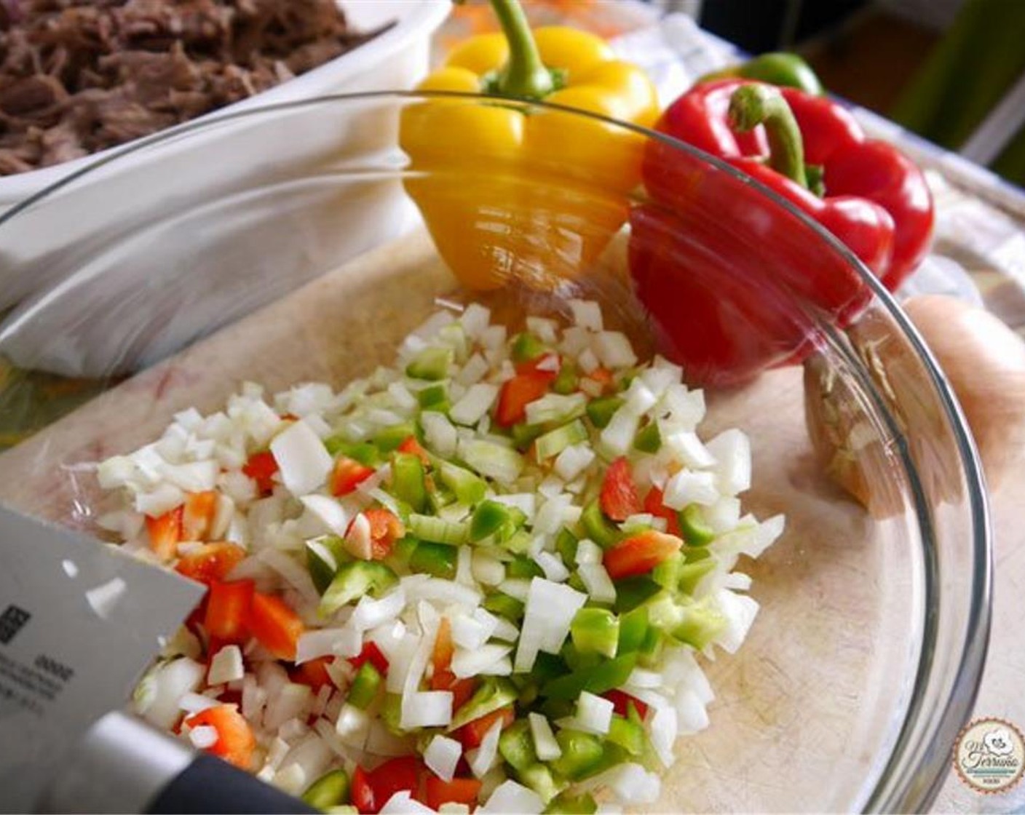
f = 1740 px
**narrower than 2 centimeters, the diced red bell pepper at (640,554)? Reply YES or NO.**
YES

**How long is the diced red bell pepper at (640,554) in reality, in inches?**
0.7 inches

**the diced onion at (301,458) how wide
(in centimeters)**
1.3 centimeters

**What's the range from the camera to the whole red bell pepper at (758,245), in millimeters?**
463 millimeters

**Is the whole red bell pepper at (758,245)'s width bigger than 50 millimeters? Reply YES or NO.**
YES

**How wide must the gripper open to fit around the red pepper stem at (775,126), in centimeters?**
1.5 centimeters

